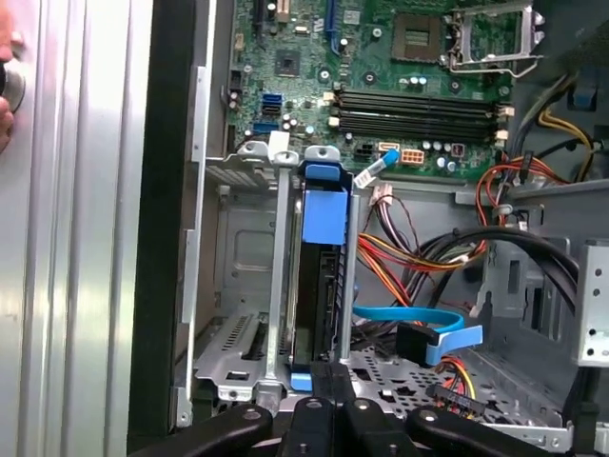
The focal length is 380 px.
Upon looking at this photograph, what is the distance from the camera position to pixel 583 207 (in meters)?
0.233

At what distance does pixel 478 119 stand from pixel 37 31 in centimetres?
39.9

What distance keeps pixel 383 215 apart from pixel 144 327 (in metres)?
0.212

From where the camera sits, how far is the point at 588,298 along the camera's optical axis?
0.185 metres

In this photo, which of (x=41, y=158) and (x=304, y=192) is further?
(x=41, y=158)

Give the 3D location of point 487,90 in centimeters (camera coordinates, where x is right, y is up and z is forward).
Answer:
(16.0, 12.5, 32.6)

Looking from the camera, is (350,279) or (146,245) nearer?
(146,245)

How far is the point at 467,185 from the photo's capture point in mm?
339

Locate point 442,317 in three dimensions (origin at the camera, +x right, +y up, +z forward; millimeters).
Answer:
(76, -46, 207)

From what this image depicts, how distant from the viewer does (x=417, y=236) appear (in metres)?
0.341

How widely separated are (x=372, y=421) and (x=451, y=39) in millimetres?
330

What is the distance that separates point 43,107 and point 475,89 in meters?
0.387

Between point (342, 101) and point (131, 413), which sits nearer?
point (131, 413)

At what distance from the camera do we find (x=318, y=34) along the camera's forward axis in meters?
0.322

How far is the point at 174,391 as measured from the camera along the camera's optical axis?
0.578 feet

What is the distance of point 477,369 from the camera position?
0.282m

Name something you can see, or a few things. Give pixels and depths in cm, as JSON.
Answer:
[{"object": "disk", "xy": [323, 258], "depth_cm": 19.2}]

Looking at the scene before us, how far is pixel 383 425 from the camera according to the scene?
9.9cm
